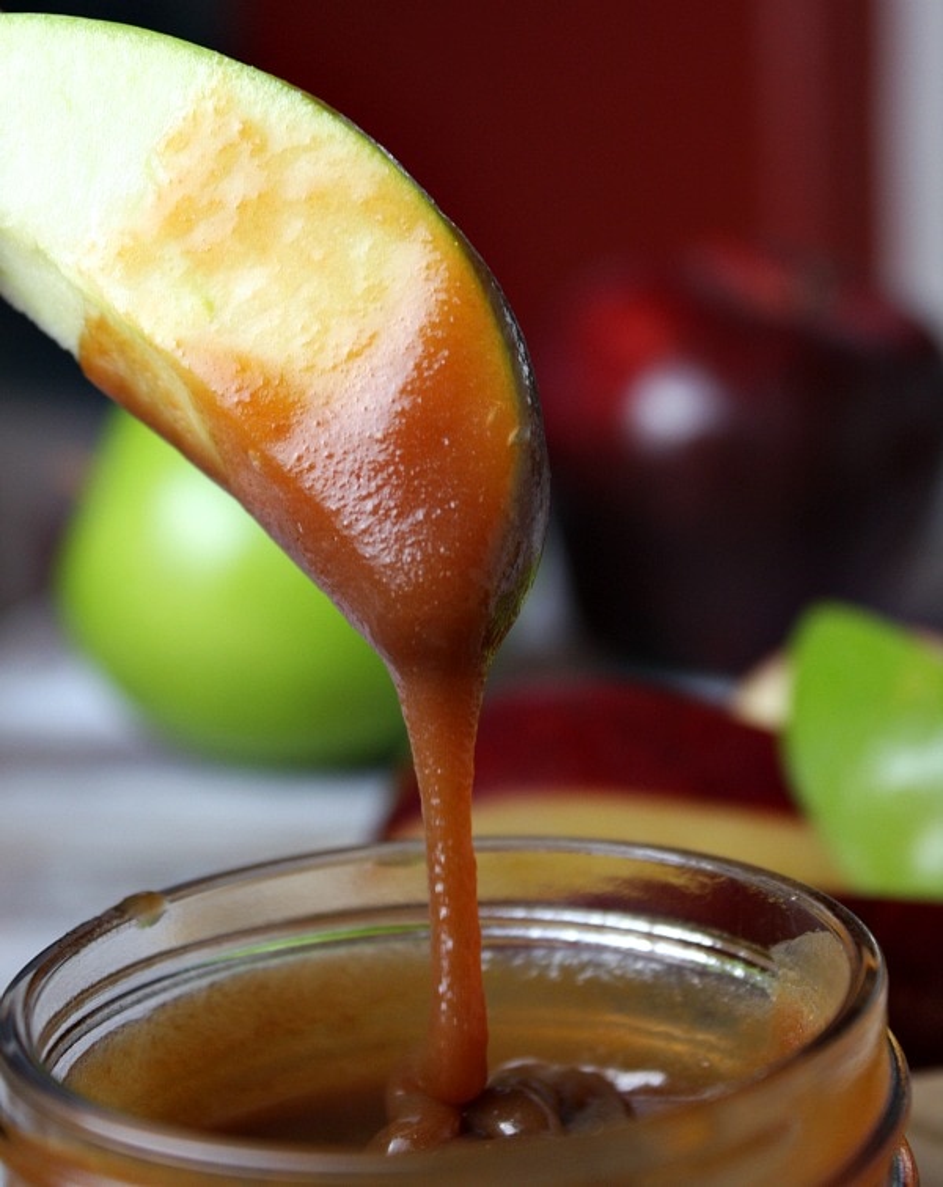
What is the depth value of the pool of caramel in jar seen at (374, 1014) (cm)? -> 23.3 cm.
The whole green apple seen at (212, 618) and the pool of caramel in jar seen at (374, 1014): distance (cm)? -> 21.4 cm.
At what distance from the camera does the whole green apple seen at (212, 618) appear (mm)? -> 441 mm.
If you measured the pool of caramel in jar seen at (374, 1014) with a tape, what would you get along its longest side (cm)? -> 6.1 cm.
